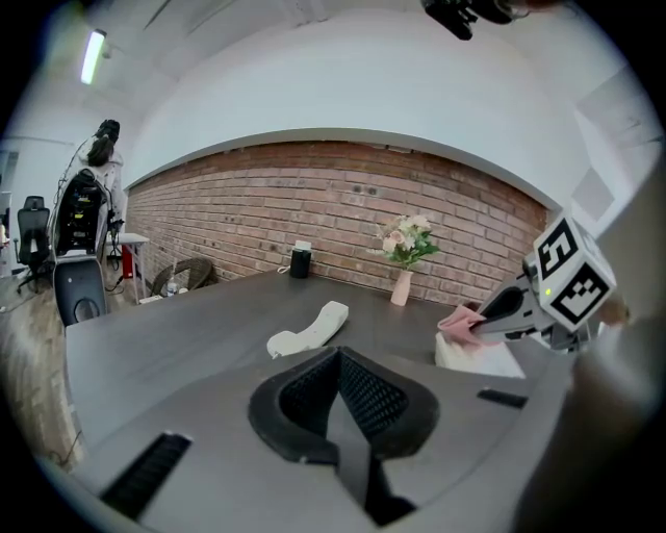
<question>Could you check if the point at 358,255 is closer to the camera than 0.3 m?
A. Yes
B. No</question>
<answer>B. No</answer>
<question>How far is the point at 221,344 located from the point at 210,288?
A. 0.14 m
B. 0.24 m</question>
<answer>B. 0.24 m</answer>
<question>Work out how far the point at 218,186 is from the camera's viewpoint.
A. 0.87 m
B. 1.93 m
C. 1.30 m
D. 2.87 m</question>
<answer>A. 0.87 m</answer>
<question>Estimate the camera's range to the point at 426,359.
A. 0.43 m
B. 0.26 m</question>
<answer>B. 0.26 m</answer>
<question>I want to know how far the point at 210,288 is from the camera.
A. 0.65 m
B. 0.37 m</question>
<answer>B. 0.37 m</answer>
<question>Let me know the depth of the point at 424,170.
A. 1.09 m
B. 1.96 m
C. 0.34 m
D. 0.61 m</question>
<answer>D. 0.61 m</answer>
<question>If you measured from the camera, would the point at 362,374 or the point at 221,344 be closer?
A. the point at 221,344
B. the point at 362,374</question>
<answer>B. the point at 362,374</answer>
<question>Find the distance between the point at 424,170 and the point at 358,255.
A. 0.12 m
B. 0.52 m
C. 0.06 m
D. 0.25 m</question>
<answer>B. 0.52 m</answer>
